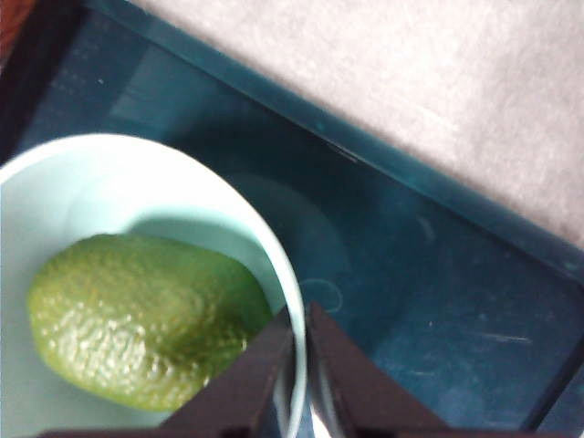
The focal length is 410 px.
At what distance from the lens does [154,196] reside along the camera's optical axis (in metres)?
0.142

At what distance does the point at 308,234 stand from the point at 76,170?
0.273 feet

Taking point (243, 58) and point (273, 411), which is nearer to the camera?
point (273, 411)

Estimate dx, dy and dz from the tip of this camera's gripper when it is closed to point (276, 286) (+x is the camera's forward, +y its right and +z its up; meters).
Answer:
(0.011, -0.008, 0.007)

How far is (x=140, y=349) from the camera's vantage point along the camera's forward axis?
4.62 inches

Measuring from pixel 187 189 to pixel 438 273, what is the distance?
0.311 feet

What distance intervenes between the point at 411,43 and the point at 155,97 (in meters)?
0.106

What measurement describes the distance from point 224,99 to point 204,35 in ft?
0.095

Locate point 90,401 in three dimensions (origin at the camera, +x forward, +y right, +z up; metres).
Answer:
(0.155, -0.078, -0.069)

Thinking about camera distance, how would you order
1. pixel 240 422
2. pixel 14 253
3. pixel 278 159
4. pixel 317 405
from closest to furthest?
pixel 240 422, pixel 317 405, pixel 14 253, pixel 278 159

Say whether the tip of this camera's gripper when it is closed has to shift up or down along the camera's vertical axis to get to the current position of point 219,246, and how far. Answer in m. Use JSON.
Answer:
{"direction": "up", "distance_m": 0.019}

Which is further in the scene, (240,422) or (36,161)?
(36,161)

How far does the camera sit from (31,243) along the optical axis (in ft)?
0.457

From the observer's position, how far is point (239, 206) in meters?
0.110

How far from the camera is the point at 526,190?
0.147 meters

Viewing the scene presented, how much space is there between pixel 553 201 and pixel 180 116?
0.147 m

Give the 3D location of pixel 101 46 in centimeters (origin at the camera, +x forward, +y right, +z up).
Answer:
(18.0, -8.6, 7.5)

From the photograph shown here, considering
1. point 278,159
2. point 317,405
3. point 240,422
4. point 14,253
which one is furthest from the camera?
point 278,159

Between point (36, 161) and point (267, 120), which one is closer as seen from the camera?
point (36, 161)

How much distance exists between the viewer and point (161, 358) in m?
0.117

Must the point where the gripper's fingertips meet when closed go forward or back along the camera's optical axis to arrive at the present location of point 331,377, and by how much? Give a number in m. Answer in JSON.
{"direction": "back", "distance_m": 0.042}

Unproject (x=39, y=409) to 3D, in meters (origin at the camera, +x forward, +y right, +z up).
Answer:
(0.144, -0.091, -0.067)

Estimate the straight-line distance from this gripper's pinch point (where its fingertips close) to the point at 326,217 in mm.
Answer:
49

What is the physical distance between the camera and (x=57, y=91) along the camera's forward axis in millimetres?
185

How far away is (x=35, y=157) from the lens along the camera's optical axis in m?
0.118

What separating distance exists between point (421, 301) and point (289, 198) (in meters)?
0.064

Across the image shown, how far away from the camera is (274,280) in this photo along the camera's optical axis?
0.135 meters
